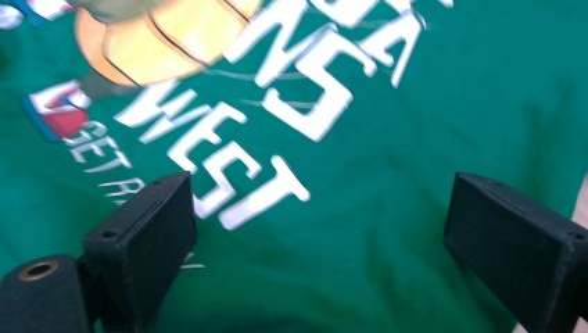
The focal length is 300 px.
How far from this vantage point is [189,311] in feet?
0.278

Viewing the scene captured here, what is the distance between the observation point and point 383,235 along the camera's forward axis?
0.094 metres

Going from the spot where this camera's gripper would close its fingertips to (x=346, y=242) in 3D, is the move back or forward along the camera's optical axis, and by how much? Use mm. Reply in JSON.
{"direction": "back", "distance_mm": 19}

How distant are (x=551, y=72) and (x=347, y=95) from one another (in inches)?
3.76

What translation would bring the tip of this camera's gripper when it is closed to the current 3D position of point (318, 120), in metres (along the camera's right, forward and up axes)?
(0.001, 0.008, 0.025)

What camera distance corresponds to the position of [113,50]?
14.5cm

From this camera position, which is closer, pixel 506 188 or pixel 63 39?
pixel 506 188

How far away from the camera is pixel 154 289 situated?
0.232 feet

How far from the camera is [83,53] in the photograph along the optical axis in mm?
145

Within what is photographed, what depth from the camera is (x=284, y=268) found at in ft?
0.296

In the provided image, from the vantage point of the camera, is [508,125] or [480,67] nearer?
[508,125]

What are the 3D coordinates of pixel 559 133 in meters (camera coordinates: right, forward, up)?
(0.091, 0.102, 0.011)

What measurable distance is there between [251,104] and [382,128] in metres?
0.059

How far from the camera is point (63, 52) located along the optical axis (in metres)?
0.146

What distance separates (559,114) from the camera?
108 millimetres

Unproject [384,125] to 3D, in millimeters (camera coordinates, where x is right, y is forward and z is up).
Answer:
(34, 113, 15)

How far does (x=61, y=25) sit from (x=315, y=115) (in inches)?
5.34

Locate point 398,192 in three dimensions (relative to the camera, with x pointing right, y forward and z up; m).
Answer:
(0.035, 0.099, -0.009)

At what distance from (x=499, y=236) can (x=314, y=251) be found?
49mm

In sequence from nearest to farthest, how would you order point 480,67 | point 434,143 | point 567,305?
point 567,305 → point 434,143 → point 480,67

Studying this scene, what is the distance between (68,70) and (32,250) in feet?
0.308

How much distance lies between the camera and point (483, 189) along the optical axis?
77mm

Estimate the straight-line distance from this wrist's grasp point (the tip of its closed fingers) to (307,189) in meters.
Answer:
0.012

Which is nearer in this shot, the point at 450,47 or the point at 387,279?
the point at 387,279

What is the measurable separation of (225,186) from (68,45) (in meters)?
0.114

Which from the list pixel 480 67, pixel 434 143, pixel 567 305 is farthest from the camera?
pixel 480 67

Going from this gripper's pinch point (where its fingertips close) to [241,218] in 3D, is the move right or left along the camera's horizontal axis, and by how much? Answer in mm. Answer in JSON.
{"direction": "left", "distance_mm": 25}
